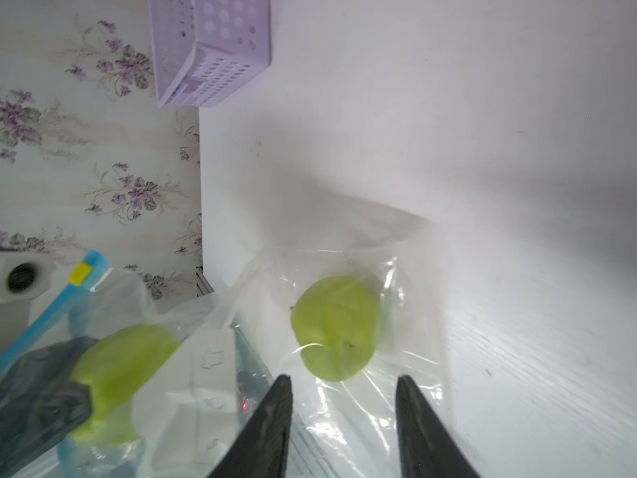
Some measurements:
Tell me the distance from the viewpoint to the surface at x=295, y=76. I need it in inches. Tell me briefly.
The range from the camera to the surface at x=295, y=76 is 10.9in.

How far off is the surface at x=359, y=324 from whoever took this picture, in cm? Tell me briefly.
The range from the camera to the surface at x=359, y=324 is 18.1cm.

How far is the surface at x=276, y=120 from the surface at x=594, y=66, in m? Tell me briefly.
The segment joining the surface at x=276, y=120 and the surface at x=594, y=66 has a length of 0.276m.

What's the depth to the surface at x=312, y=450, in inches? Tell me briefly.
The surface at x=312, y=450 lies at roughly 12.7in from the camera.

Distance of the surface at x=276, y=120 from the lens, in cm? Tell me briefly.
Along the camera's viewing axis, the surface at x=276, y=120 is 31.6cm out.

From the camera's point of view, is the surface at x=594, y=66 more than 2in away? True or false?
True.

